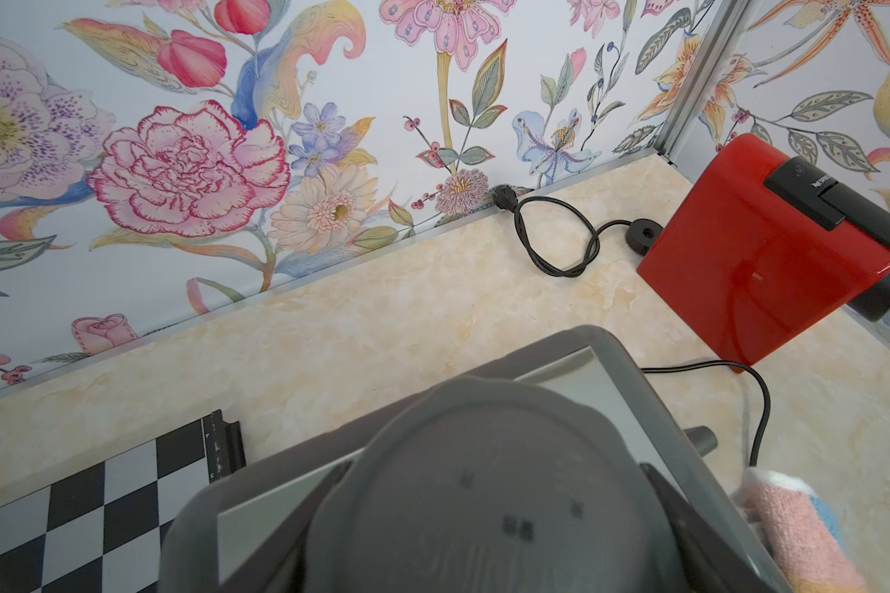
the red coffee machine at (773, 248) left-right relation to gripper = right
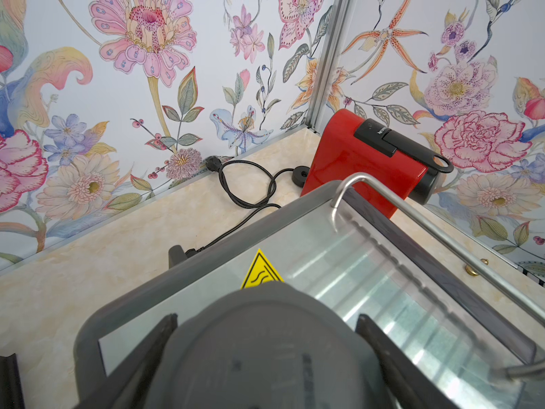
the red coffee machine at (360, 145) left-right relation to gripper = right
